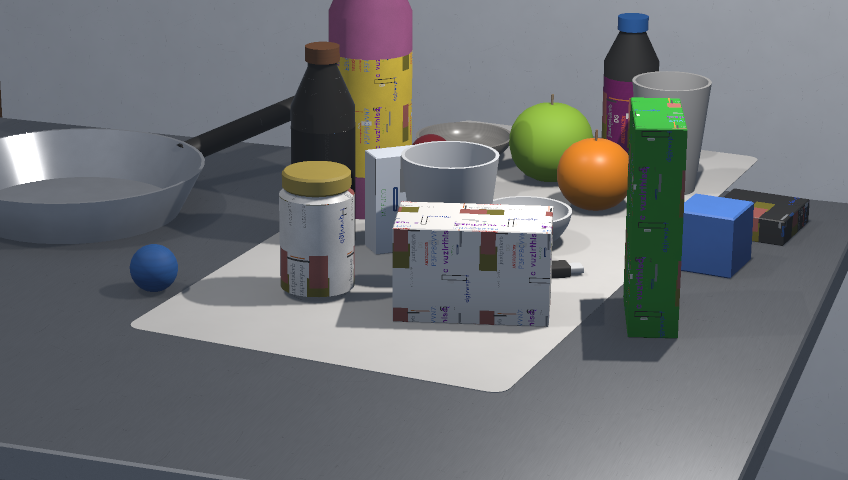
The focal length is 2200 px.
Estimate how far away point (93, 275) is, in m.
1.86
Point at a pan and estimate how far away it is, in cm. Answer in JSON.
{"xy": [107, 177], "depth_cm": 211.6}
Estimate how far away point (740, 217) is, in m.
1.86
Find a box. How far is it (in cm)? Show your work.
Location: (472, 263)
Edges: (392, 261), (551, 266)
Apparent span = √((551 - 392)² + (266 - 261)²) = 159 px
Physical span ≈ 12.6 cm
Distance = focal length × physical span / apparent span = 2200 × 12.6 / 159 = 174.3 cm
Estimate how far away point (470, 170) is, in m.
1.81
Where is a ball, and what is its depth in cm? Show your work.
Location: (153, 268)
Edges: (130, 268), (177, 268)
Apparent span = 177 - 130 = 47 px
Physical span ≈ 3.8 cm
Distance = focal length × physical span / apparent span = 2200 × 3.8 / 47 = 177.9 cm
